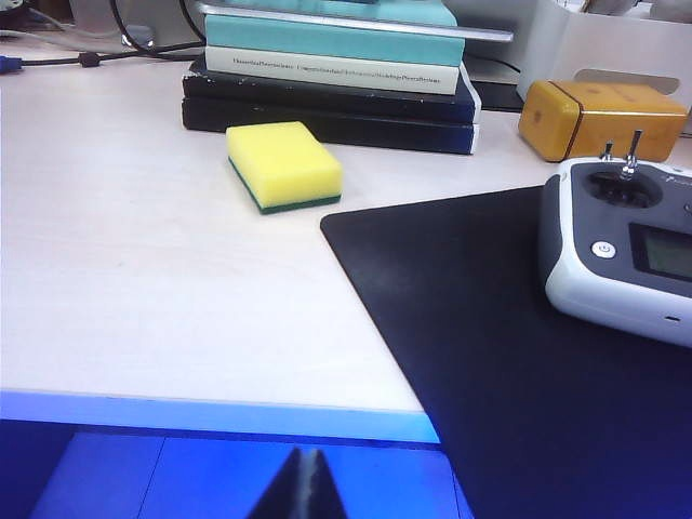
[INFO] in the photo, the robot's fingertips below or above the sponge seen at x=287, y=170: below
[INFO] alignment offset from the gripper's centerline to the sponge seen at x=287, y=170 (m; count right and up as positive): -0.05, -0.04
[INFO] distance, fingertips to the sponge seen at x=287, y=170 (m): 0.31
